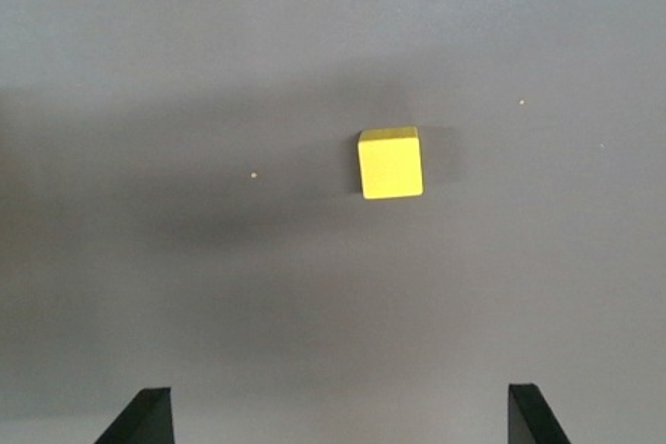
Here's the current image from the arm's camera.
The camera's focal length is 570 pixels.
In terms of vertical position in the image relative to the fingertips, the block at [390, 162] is further up.
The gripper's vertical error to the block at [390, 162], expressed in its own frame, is 0.046 metres up.
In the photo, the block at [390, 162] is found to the right of the gripper.
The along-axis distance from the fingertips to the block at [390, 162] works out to 0.308 metres.
